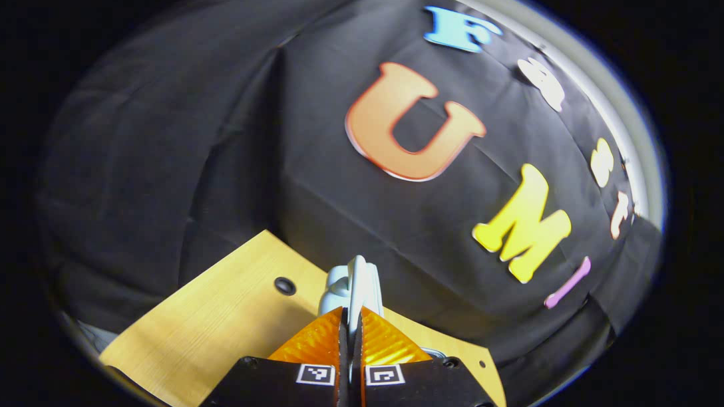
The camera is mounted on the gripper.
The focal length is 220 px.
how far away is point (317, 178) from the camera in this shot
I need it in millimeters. 472mm.
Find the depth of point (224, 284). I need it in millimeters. 285mm.
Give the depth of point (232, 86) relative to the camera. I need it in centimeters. 33.7cm.
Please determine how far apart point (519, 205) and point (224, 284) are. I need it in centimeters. 69.8cm.
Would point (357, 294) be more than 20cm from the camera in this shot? No.
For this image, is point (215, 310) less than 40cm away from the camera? Yes.
